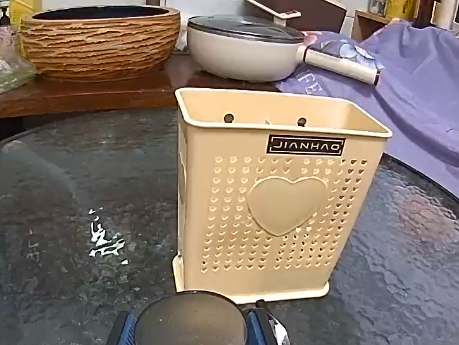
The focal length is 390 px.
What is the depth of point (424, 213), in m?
0.45
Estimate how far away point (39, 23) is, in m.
0.68
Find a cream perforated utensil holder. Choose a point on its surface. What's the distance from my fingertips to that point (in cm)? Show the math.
Where the fingertips would meet: pixel (193, 320), depth ≈ 13.1 cm
Cream perforated utensil holder: pixel (273, 172), depth ≈ 23.8 cm
Ahead = object depth - fingertip depth = 23.8 - 13.1 = 10.7 cm
Right of the fingertips ≈ 5.0 cm
Down from the fingertips ≈ -6.4 cm
Straight-line distance = √(ahead² + right² + down²) = √(10.7² + 5.0² + (-6.4)²) = 13.4 cm
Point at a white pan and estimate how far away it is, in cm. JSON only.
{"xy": [245, 48], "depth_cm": 75.8}
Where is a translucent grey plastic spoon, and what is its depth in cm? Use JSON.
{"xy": [192, 335], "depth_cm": 13.2}
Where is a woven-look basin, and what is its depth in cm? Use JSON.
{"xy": [115, 40], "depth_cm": 70.3}
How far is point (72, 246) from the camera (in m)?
0.35
